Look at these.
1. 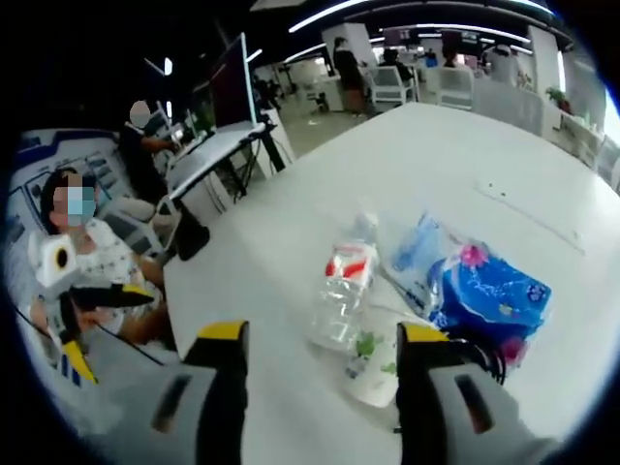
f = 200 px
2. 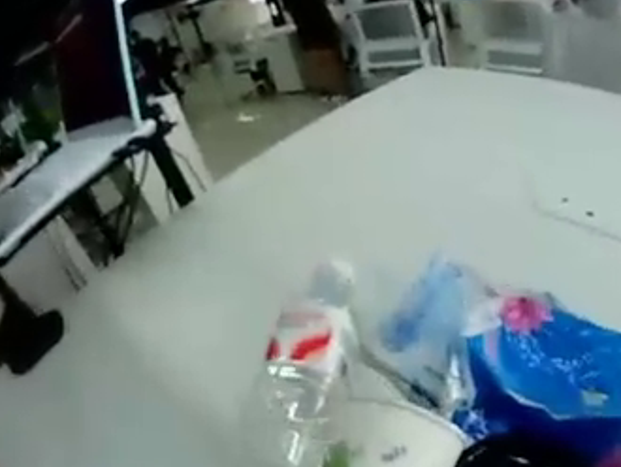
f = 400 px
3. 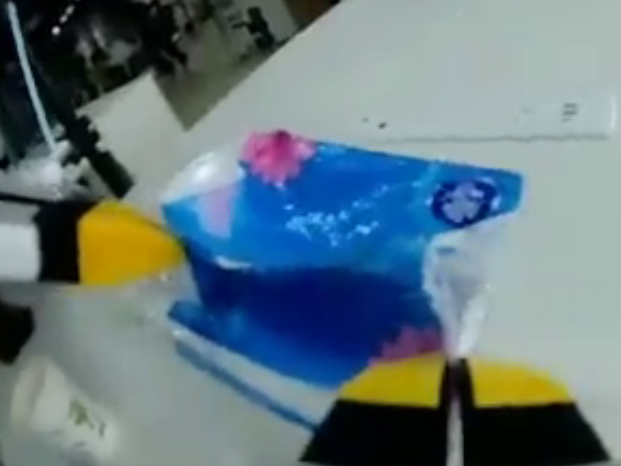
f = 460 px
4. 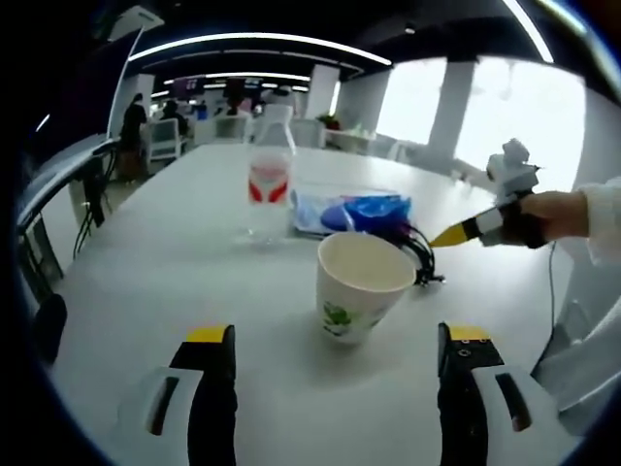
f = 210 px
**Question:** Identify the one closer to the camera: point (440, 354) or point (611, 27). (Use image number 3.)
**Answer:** Point (440, 354).

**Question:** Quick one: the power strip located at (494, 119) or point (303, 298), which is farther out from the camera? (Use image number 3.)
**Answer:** The power strip located at (494, 119).

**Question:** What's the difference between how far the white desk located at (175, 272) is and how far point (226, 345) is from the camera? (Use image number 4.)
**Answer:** 4.3 in.

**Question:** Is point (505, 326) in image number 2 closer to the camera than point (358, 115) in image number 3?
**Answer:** Yes.

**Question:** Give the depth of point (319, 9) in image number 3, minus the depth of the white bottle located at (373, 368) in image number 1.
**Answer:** 129.5 in.

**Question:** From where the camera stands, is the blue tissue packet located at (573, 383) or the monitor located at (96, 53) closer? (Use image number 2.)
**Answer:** The blue tissue packet.

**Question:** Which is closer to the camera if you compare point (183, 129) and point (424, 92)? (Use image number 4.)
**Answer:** Point (183, 129).

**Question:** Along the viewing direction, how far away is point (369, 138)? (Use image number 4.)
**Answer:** 117.5 in.

